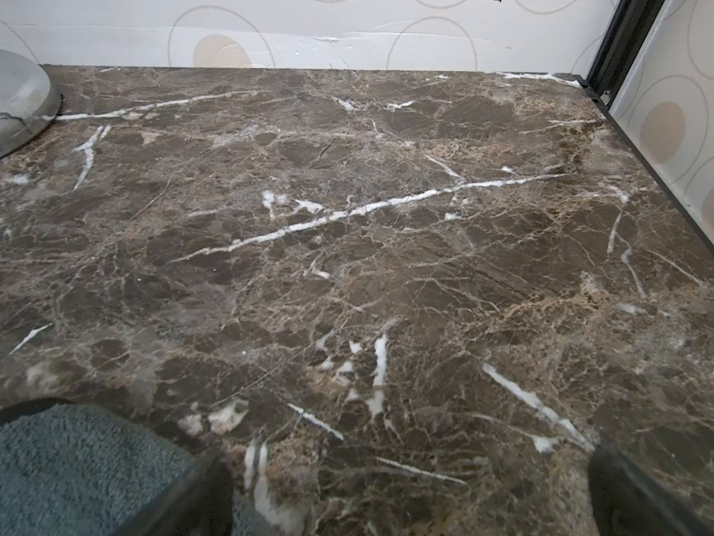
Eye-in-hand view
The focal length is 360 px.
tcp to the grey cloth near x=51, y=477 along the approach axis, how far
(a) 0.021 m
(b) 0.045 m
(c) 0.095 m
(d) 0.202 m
a
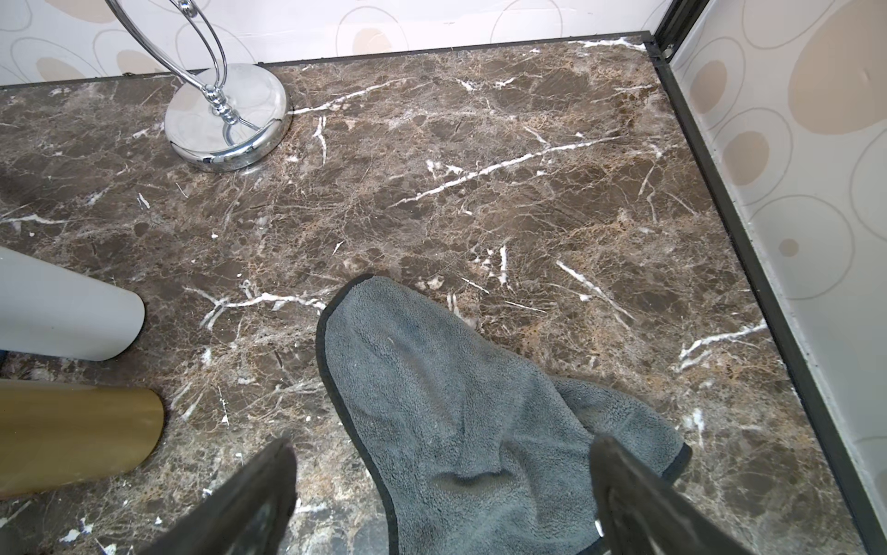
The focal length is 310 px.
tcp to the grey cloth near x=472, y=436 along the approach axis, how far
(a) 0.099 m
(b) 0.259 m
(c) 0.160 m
a
